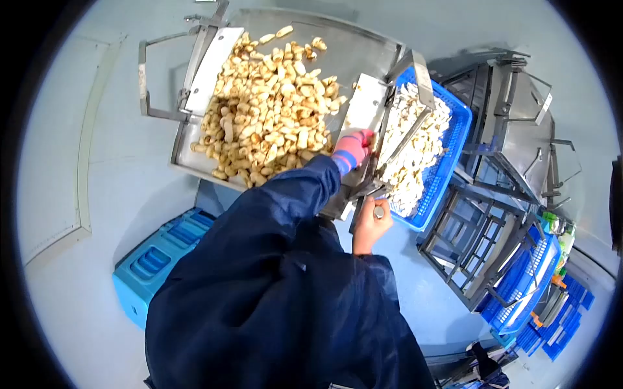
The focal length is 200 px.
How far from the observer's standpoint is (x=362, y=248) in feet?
1.242

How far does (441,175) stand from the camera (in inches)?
28.31

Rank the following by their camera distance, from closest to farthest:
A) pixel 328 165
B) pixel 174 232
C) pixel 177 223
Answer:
pixel 328 165 < pixel 174 232 < pixel 177 223

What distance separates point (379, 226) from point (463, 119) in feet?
2.463

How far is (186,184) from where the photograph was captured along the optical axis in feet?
3.490

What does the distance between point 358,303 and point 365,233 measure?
164 millimetres

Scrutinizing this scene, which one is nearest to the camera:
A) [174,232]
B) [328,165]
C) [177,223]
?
[328,165]

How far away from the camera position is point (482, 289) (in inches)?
27.41

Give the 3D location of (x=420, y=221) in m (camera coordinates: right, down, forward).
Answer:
(0.398, 0.063, 0.741)

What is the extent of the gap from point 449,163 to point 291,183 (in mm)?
678

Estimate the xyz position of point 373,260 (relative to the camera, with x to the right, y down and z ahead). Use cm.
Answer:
(9.9, 10.5, 36.7)

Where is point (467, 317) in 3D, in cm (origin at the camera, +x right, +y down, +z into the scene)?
(178.7, 137.2, 167.1)

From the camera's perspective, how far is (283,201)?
0.328 m

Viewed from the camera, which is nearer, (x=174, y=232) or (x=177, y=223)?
(x=174, y=232)

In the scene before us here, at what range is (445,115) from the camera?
686 mm

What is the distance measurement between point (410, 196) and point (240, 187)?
63.6 cm

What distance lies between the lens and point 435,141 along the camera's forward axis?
69.9 cm

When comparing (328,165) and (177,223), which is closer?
(328,165)

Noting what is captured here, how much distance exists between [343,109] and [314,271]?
43.5 cm

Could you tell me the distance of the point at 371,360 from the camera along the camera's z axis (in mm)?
161

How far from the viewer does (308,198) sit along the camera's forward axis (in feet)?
1.182

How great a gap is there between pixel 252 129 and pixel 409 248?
1.383 m
